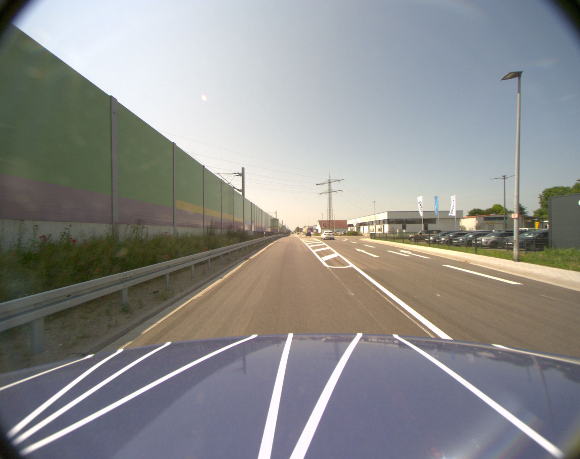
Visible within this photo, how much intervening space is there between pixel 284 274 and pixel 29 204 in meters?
7.04

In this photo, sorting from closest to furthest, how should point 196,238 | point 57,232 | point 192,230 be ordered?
point 57,232, point 196,238, point 192,230

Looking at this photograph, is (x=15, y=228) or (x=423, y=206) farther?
(x=423, y=206)

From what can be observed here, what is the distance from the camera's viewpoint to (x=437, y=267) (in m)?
9.57

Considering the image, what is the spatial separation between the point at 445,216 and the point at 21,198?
74.1 m

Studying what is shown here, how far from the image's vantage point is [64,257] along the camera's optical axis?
5.14 meters

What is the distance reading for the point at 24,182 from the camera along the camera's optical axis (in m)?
4.90

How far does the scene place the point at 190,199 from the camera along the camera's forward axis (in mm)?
12794

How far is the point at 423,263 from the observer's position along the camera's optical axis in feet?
35.6

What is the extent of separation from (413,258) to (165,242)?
44.3ft

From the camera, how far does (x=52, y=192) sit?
18.0 feet

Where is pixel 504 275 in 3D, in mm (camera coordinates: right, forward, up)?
(8125, 7765, -1656)

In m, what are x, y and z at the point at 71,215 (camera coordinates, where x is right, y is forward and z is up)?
(-6.41, 5.95, 0.46)

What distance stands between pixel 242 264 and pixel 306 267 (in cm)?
317

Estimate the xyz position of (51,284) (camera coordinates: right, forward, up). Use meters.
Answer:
(-4.98, 4.24, -1.09)

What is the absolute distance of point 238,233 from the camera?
20160 mm

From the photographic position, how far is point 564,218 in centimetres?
1422

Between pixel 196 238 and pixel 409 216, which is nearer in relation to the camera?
pixel 196 238

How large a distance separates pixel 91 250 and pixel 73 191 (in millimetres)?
1806

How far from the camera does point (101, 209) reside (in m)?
6.87

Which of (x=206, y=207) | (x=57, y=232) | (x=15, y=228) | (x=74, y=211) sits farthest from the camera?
(x=206, y=207)

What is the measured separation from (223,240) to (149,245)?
18.9 ft

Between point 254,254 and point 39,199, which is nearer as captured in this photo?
point 39,199
